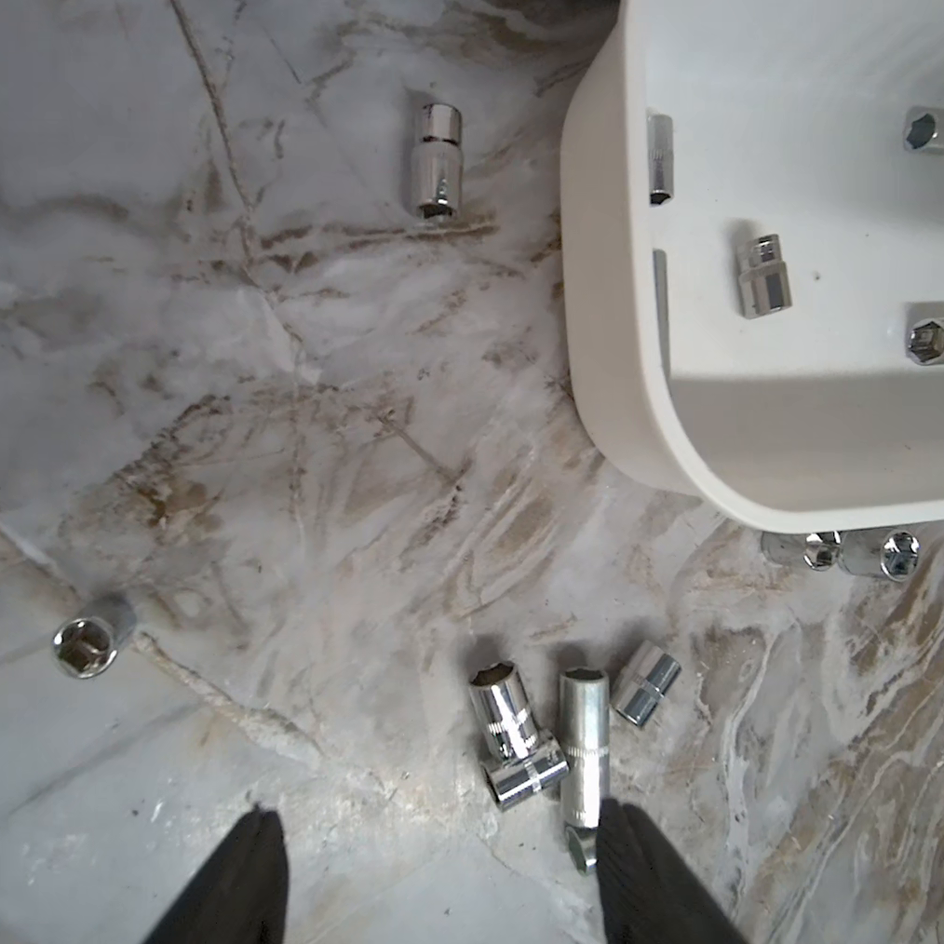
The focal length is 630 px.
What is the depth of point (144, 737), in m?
0.188
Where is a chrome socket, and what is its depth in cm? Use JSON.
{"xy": [644, 681], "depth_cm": 21.8}
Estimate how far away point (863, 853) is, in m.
0.264
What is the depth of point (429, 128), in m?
0.194
